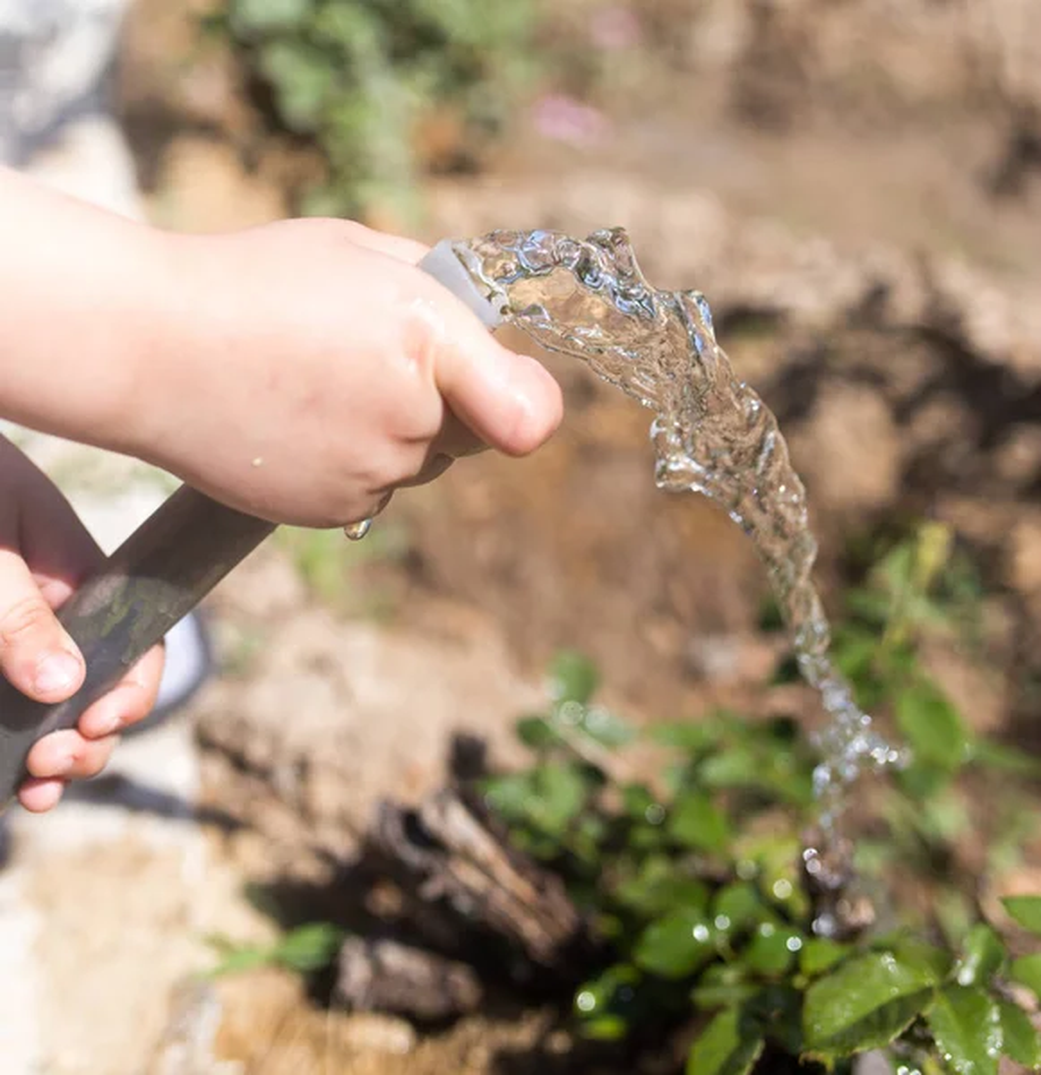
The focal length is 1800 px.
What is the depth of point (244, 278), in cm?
39.1
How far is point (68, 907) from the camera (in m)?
0.687
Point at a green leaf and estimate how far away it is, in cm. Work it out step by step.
Pixel: (864, 1004)
Edges: (805, 1034), (927, 973)
Size in pixels = √((927 − 805)² + (1034 − 973)²) = 136 px
Physical size ≈ 3.5 cm
Distance = focal length × physical size / size in pixels = 1800 × 3.5 / 136 = 46.3 cm
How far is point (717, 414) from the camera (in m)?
0.474
